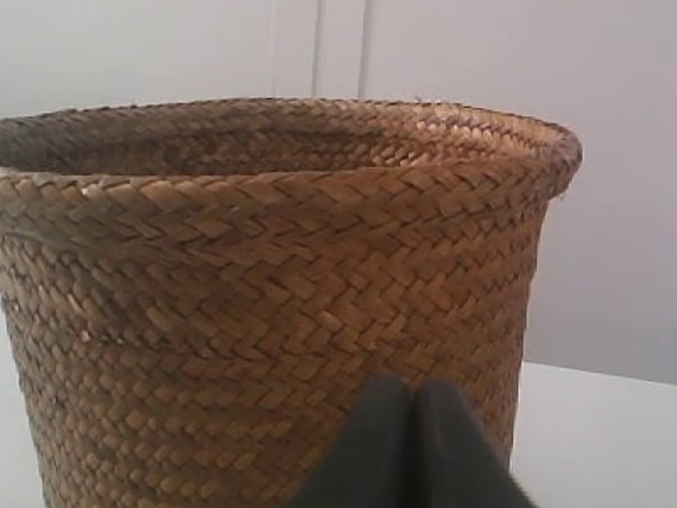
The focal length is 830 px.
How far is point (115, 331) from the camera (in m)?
0.27
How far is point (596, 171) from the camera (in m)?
0.97
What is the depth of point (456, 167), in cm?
25.6
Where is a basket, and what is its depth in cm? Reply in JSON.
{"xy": [247, 340], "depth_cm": 26.0}
